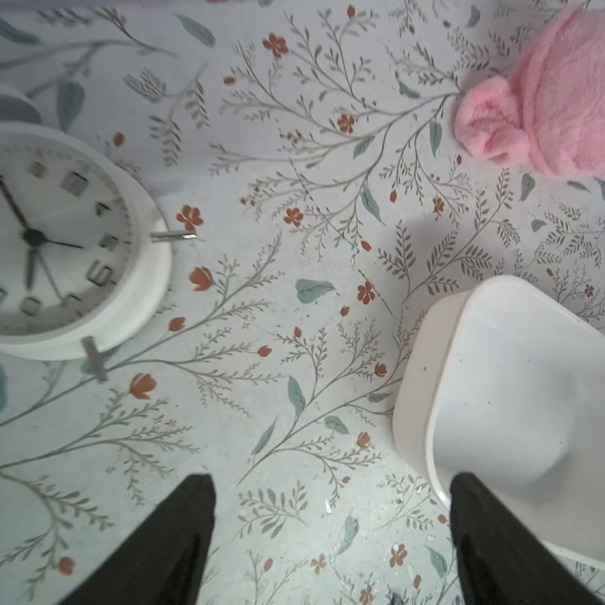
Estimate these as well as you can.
Measured left/right from the fingertips, the alarm clock sits 14.8 cm left.
